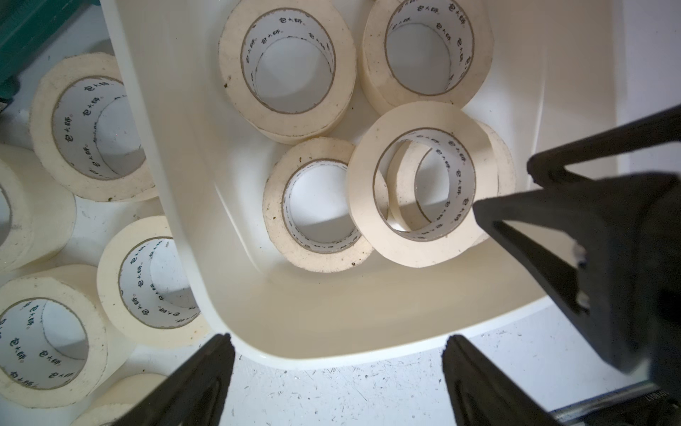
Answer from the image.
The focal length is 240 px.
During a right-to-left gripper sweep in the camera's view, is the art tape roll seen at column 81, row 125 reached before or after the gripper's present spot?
after

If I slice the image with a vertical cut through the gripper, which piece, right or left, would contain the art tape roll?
left

